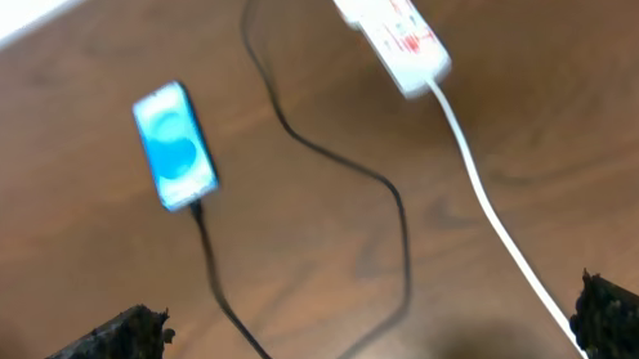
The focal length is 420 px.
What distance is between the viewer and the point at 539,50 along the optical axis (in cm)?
44.3

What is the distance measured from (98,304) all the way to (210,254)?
15.0 centimetres

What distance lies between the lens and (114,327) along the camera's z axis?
83 millimetres

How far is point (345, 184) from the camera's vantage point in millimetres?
464

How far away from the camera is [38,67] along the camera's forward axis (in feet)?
2.132

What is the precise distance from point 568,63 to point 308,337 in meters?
0.401

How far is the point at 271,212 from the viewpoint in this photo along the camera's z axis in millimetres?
480

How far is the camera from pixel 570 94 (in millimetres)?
419

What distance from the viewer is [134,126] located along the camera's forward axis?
569mm

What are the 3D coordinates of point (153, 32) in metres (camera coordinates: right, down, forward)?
(-0.233, -0.208, 0.607)

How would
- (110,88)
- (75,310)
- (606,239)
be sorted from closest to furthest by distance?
1. (606,239)
2. (75,310)
3. (110,88)

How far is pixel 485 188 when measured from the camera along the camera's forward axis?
419mm

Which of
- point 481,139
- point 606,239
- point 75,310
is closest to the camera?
point 606,239

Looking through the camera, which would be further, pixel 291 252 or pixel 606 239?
pixel 291 252

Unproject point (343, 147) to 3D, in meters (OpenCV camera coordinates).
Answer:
(0.028, -0.037, 0.478)

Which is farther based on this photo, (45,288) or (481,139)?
(45,288)

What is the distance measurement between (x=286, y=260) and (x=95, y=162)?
300mm

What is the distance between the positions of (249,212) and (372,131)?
169 mm

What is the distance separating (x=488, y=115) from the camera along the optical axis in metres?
0.440

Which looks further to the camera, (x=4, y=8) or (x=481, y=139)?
(x=4, y=8)

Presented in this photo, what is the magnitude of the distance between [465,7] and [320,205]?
0.961 ft

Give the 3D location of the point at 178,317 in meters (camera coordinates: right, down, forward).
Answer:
(-0.156, 0.153, 0.477)

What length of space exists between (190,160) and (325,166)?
0.168m
